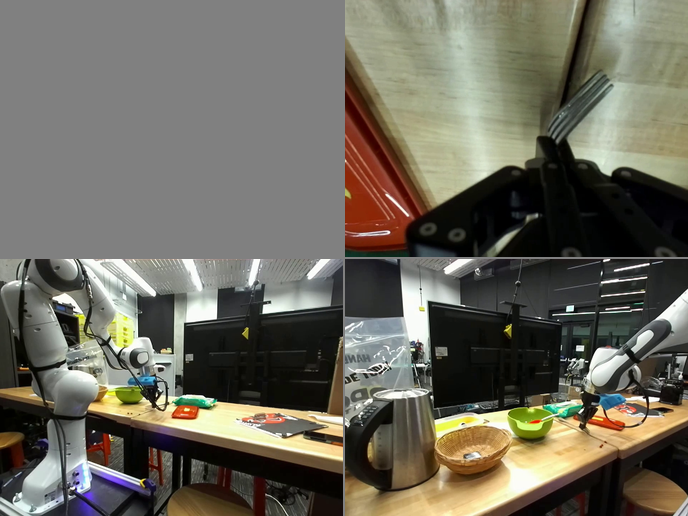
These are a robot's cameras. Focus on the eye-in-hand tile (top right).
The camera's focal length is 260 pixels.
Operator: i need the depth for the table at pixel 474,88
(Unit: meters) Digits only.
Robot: 0.17
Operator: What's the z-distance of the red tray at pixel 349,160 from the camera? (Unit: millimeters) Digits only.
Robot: 187
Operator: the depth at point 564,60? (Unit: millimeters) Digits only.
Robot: 158
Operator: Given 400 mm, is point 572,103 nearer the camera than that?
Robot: Yes.
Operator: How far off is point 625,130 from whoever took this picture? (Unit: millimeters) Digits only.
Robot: 189
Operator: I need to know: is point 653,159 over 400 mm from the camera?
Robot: No.
